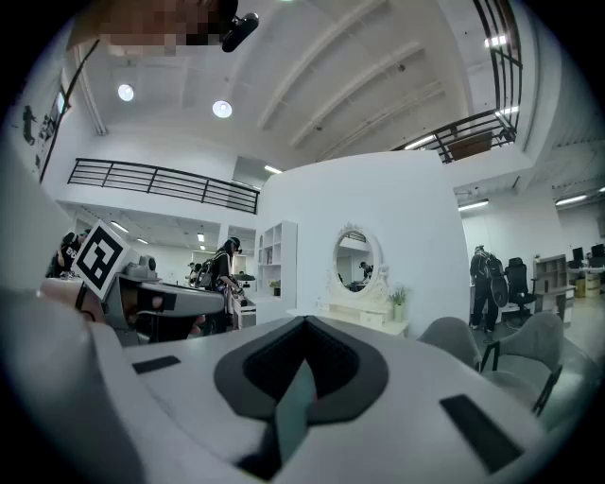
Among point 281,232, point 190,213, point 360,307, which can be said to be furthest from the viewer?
point 190,213

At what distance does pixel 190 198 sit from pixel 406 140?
640.0 cm

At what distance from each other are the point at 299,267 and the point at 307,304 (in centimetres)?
50.7

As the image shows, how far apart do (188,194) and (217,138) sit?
1.99m

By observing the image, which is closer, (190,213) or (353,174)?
(353,174)

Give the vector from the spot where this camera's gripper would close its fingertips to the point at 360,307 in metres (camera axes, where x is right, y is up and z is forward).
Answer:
(0.455, -0.459, 0.946)

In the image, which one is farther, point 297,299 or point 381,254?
point 297,299

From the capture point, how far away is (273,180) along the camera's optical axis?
10.083ft

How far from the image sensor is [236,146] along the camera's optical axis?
3.62m

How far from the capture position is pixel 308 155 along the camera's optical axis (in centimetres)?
463.5

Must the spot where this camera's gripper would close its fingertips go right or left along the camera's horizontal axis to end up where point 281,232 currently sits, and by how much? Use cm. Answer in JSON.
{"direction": "left", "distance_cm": 33.0}

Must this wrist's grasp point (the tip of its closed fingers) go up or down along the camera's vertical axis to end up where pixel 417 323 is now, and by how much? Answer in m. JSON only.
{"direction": "down", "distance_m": 0.516}

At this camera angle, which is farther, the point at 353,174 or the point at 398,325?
the point at 353,174

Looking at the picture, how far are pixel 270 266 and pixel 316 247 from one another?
3.026 feet

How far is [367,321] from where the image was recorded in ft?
2.93

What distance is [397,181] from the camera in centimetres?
102.8

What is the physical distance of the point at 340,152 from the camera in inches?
171.30

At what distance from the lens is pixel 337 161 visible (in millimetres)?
1603

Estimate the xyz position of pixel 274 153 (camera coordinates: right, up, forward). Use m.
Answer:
(-0.982, 2.941, 4.148)

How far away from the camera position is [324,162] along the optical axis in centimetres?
179.4

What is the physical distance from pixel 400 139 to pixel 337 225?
15.212 feet

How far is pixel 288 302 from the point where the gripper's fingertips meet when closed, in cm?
196.3

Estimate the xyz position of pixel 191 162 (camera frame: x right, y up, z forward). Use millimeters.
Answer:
(-3139, 2271, 3026)

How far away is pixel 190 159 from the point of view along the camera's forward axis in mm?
3012

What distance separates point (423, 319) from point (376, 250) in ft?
2.05

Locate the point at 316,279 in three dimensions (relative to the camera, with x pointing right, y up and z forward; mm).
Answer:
(134, -419, 1659)

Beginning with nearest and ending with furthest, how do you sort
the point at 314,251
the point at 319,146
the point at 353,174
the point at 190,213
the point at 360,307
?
the point at 360,307 < the point at 353,174 < the point at 314,251 < the point at 190,213 < the point at 319,146
